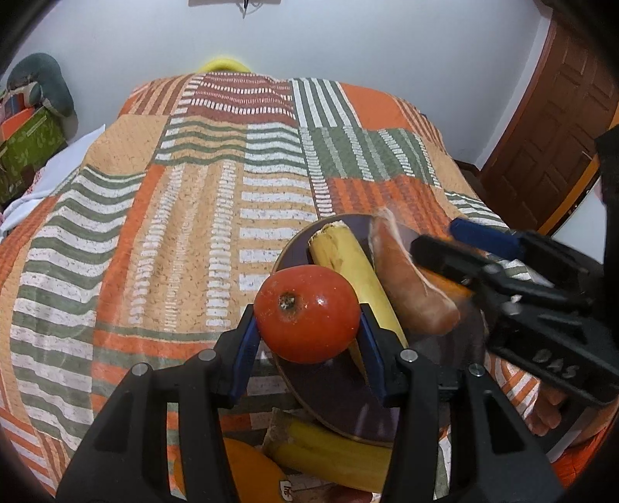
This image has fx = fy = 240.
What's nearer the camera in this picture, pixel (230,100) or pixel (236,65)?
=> Pixel (230,100)
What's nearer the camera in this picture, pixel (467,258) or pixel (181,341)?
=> Pixel (467,258)
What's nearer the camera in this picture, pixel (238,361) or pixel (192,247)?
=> Pixel (238,361)
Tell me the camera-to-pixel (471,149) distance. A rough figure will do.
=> 159 cm
